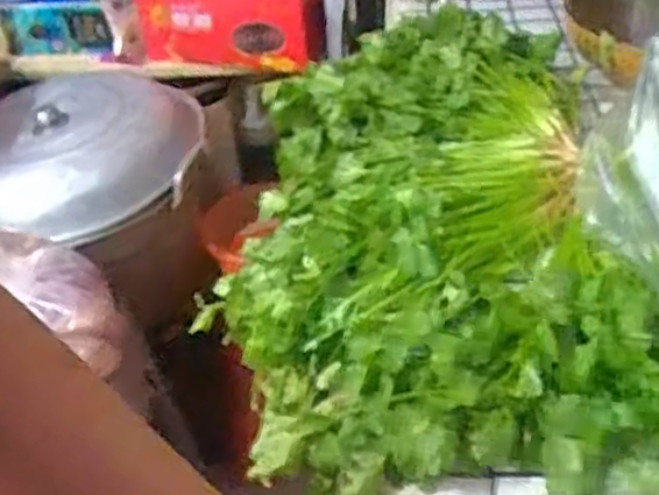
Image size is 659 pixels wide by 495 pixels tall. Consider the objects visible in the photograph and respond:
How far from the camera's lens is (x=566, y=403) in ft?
1.456

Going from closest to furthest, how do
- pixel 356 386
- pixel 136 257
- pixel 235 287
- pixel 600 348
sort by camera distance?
pixel 600 348, pixel 356 386, pixel 235 287, pixel 136 257

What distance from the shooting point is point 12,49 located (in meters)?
1.450

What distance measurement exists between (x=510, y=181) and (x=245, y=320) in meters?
0.253

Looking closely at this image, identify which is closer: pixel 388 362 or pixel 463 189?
pixel 388 362

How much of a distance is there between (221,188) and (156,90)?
0.196m

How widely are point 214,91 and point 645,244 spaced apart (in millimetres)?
1072

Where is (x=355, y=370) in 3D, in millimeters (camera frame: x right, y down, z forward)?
(17, 76, 523)

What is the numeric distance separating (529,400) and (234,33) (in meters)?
1.064

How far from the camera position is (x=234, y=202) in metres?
1.284

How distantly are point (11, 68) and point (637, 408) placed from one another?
124.3 cm

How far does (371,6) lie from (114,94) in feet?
1.370

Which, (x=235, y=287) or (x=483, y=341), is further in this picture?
(x=235, y=287)

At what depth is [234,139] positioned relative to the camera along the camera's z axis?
1.527 m

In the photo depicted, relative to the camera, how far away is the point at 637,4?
0.742 m

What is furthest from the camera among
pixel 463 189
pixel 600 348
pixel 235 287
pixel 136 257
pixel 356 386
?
pixel 136 257

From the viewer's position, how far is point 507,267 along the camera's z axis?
1.834ft

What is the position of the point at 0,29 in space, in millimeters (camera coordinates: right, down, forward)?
(-560, -372, 1440)

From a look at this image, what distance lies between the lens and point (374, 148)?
26.93 inches

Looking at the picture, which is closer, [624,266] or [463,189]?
[624,266]

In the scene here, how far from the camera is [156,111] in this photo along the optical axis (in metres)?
1.281

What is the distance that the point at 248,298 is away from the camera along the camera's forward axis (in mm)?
710

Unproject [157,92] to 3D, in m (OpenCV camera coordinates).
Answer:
(-0.269, -0.244, 1.318)
